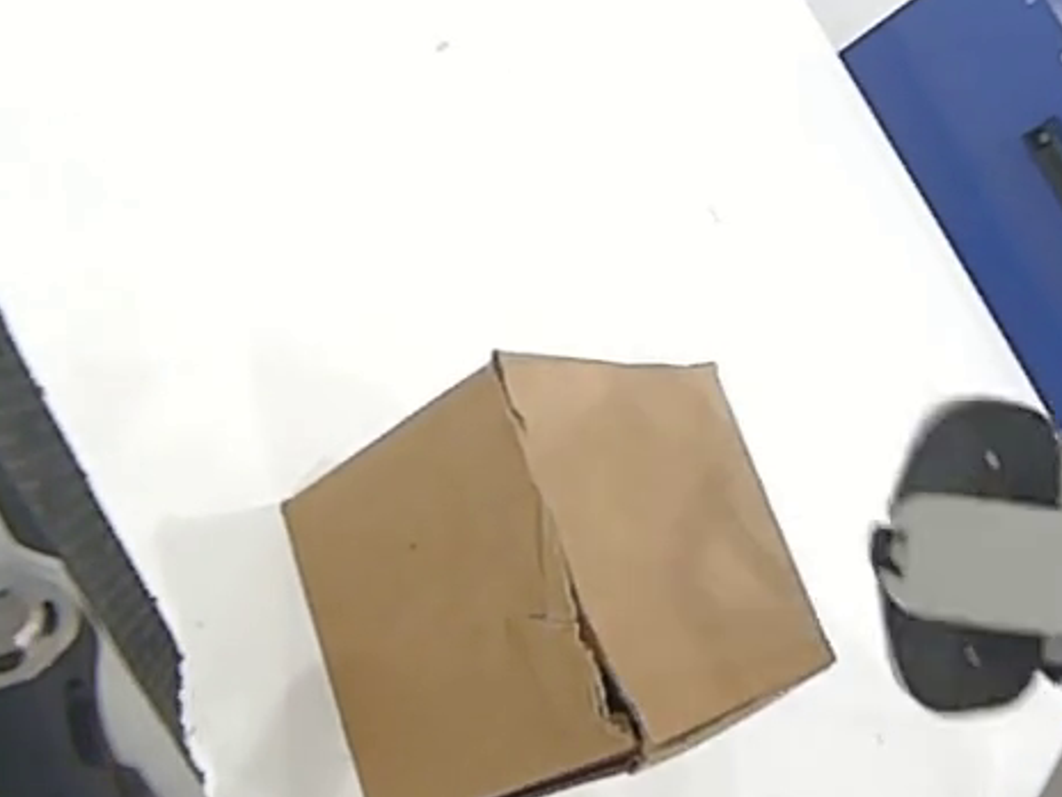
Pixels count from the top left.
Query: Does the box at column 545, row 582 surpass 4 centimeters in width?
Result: yep
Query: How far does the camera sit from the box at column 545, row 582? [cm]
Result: about 21.5 centimeters
